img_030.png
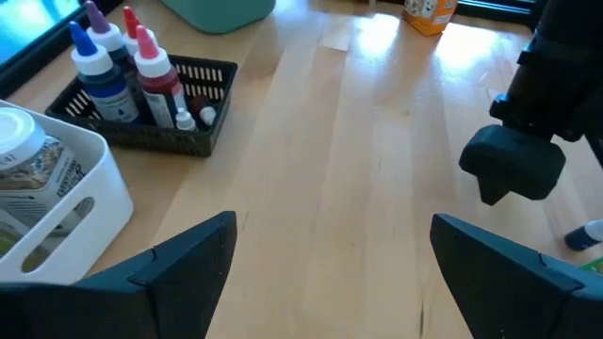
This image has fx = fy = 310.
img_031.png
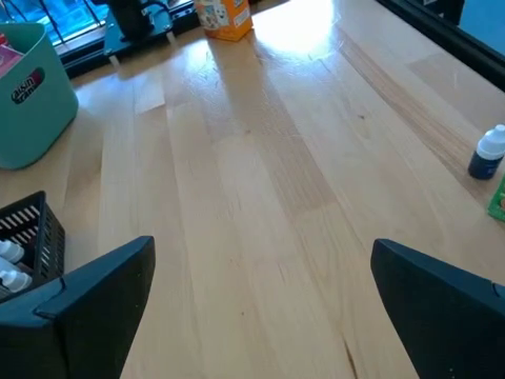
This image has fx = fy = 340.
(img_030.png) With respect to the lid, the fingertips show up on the right side of the frame.
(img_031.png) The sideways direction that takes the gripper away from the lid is left.
